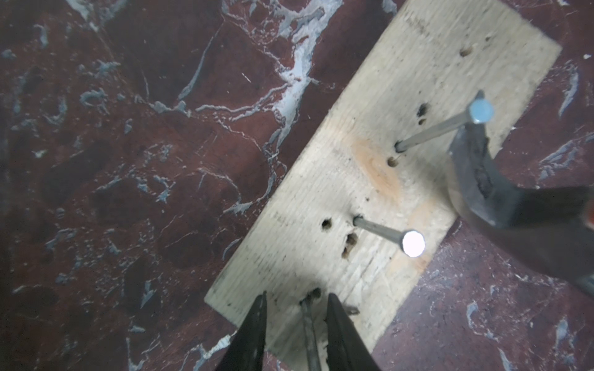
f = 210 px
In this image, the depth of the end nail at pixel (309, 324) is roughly 84 mm.
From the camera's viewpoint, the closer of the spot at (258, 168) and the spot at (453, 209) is the spot at (453, 209).
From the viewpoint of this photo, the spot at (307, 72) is 143 mm away.
